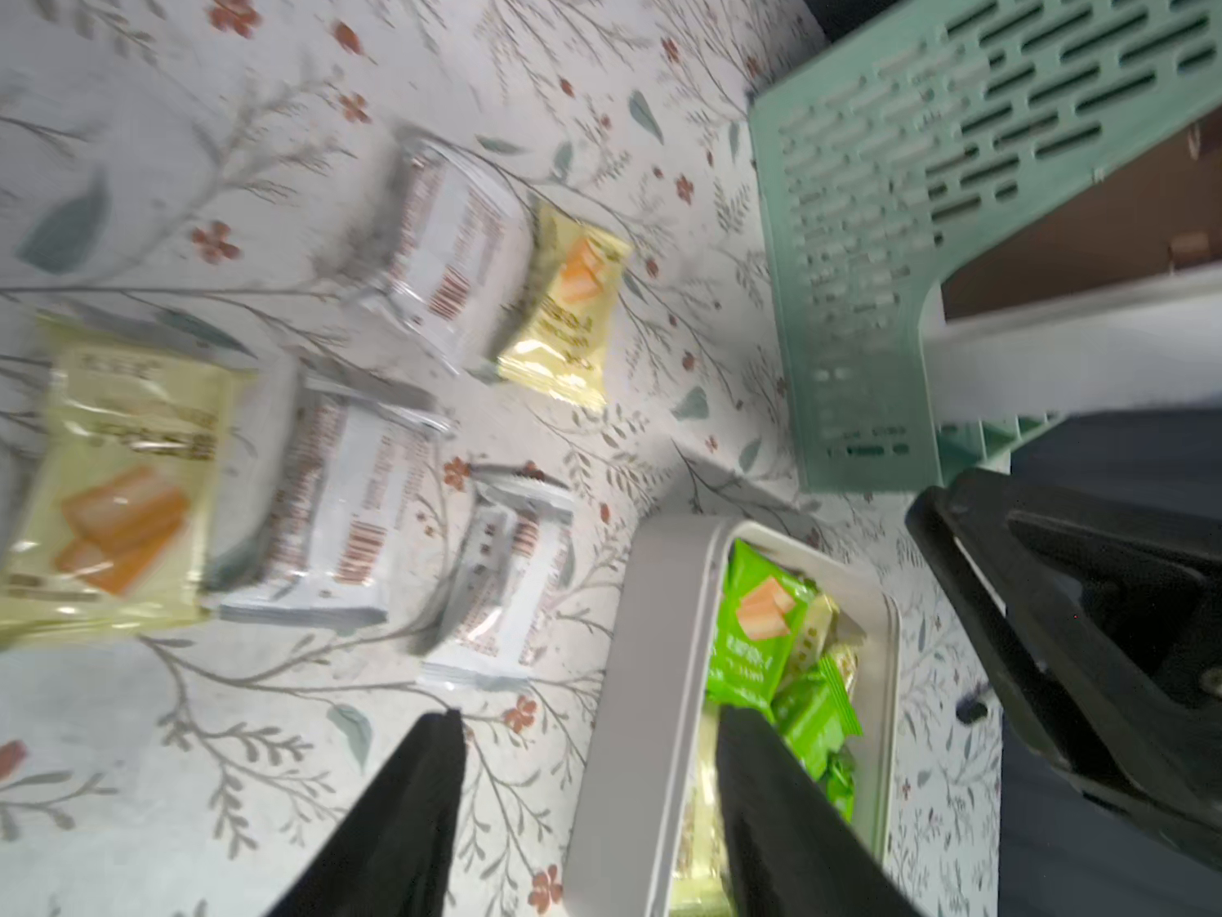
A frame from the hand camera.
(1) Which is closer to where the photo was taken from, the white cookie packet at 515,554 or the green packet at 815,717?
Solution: white cookie packet
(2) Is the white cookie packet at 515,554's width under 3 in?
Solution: Yes
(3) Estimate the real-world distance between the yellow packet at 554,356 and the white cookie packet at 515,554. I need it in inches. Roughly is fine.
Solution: 3
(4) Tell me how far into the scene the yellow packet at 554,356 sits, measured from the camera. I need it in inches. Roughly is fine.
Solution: 10
